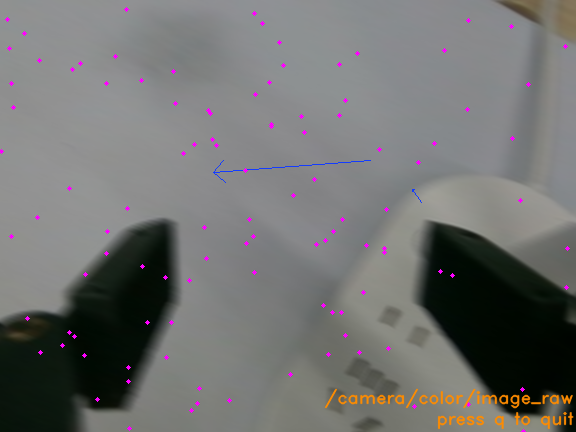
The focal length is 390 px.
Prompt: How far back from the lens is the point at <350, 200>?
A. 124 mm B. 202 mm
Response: B

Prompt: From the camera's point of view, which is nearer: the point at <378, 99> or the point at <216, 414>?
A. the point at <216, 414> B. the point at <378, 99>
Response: A

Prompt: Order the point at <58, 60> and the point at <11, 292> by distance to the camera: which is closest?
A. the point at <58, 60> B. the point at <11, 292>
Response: B

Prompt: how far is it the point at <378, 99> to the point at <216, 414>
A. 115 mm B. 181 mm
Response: B

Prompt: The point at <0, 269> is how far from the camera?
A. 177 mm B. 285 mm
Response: A

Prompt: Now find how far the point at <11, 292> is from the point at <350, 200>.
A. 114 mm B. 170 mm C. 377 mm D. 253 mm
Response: B

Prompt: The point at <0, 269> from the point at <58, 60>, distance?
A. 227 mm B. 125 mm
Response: B

